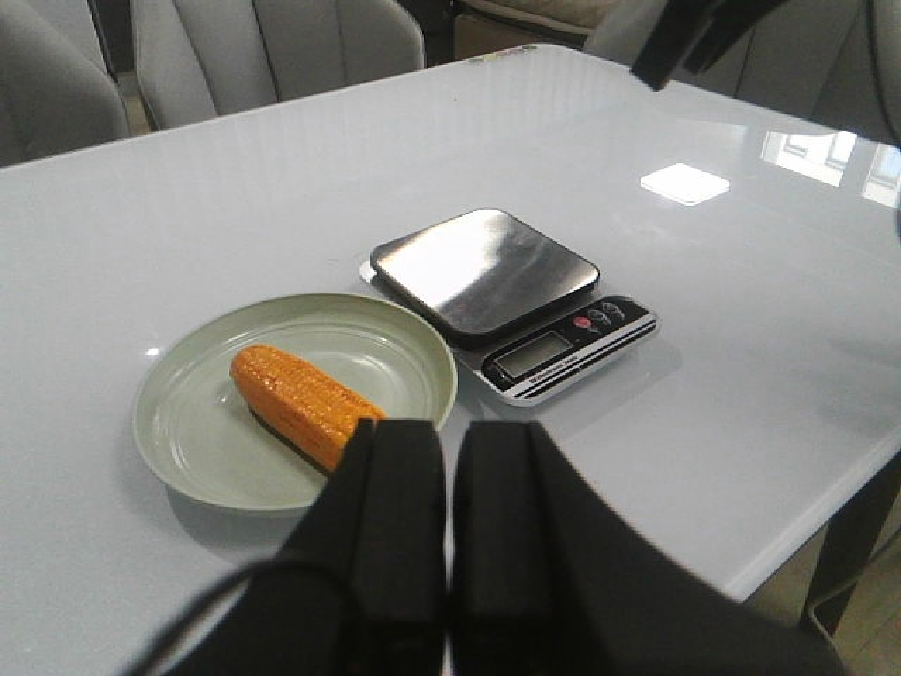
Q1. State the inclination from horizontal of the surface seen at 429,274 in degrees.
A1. 0°

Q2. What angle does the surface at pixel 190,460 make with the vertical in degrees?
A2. 75°

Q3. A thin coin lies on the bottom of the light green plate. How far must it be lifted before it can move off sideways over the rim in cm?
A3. 2 centimeters

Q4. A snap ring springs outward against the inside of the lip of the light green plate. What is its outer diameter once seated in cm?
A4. 18 centimeters

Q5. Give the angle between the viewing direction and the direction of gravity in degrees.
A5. 52°

